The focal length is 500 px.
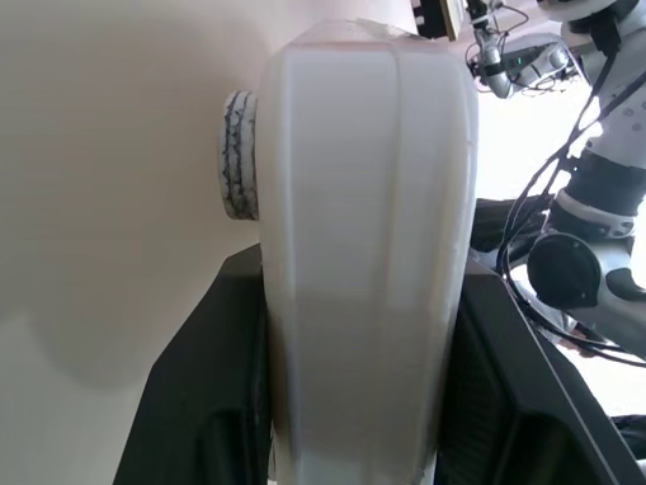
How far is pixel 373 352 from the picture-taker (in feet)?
0.210

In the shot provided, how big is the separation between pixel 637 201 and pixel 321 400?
0.393 meters

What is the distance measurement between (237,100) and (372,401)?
4.5 cm

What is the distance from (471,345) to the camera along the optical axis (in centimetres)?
6.2

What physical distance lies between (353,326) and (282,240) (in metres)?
0.014

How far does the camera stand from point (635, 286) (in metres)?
0.386

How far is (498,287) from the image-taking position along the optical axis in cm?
7.1

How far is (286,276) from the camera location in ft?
0.203

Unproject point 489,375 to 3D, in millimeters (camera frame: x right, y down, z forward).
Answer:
(19, 15, 57)

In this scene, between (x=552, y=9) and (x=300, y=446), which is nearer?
(x=300, y=446)

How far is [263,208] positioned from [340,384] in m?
0.025

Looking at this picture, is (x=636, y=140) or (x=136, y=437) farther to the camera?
(x=636, y=140)

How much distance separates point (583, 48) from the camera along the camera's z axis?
0.342 m

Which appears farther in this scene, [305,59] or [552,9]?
[552,9]

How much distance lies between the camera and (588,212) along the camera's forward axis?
39.2 cm

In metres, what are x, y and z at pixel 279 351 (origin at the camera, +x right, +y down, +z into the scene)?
(-0.006, 0.014, 0.066)

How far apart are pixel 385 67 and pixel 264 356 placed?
0.038 m

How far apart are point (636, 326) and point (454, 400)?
37.8 cm

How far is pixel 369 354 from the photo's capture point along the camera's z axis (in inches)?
2.52

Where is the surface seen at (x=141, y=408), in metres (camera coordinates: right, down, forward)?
(-0.021, 0.019, 0.058)

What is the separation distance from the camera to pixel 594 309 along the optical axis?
398 millimetres
